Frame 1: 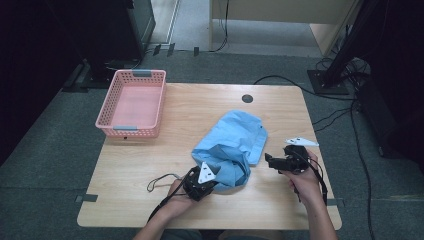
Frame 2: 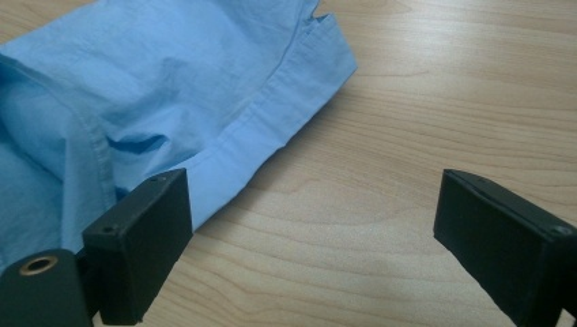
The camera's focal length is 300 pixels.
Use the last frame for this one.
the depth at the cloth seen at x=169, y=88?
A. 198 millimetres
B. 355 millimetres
A.
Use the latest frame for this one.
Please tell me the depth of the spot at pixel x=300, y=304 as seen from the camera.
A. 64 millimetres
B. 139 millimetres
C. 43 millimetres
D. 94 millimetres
B.
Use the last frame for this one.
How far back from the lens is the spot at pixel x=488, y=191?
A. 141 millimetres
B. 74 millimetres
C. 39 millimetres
B.
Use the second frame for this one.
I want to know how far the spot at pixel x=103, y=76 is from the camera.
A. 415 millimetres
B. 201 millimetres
B.
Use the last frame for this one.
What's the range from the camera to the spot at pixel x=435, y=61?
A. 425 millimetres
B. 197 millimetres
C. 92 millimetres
B.
